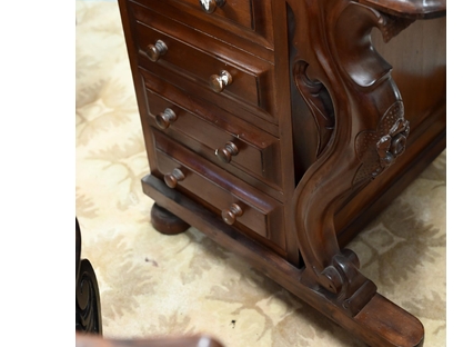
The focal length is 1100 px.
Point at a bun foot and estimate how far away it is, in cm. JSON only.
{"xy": [167, 221], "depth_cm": 197.4}
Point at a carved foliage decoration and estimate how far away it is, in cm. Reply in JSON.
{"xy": [381, 145], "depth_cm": 149.6}
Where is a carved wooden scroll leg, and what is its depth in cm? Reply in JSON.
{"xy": [341, 128], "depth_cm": 153.2}
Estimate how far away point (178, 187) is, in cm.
193.8
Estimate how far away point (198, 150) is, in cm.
182.5
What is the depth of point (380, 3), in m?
1.33
